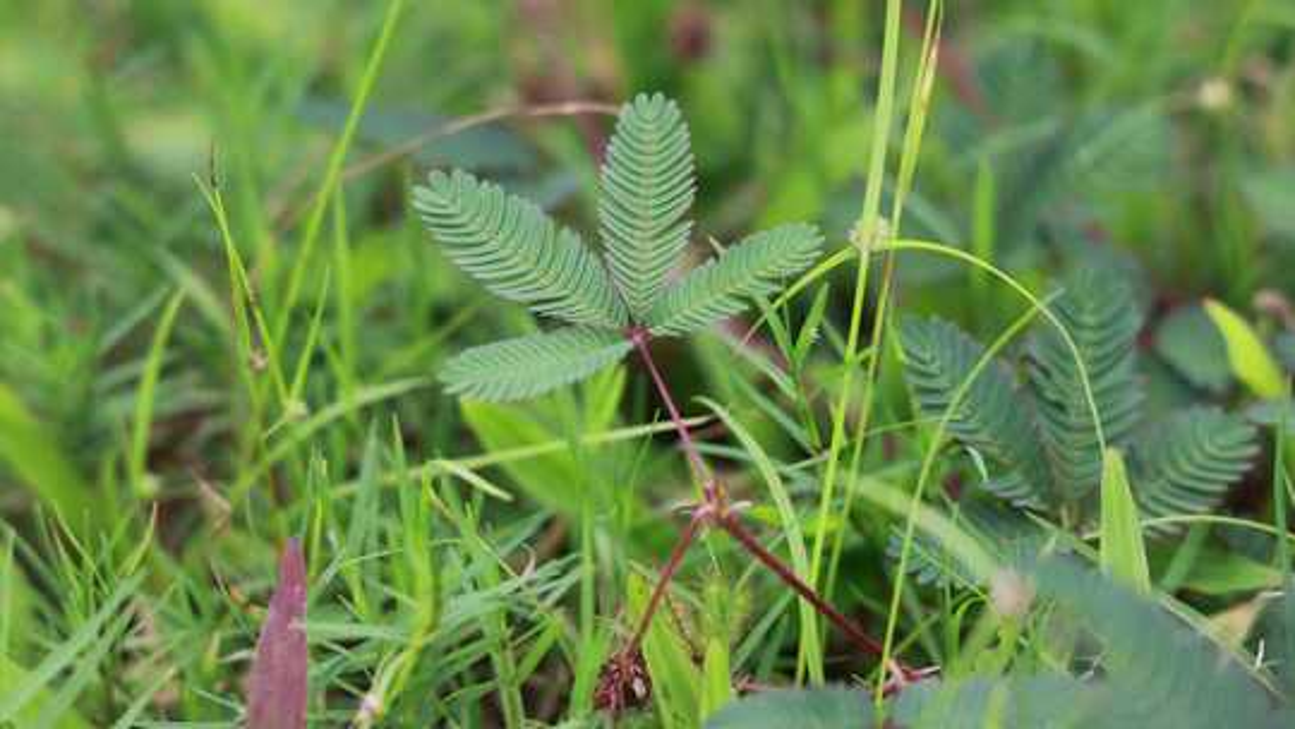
Query: Grasp planning: width of the sensitive plant leaf at (1104, 370)? Report lengths in inches. No need to be exact.
Result: 1
Query: The sensitive plant leaf at (1104, 370) — how long is it? Report lengths in inches. No need to be exact.
Result: 2
Query: How long is the thorny stem at (739, 533), as best you can tell? Report lengths in inches. No need to be exact.
Result: 3
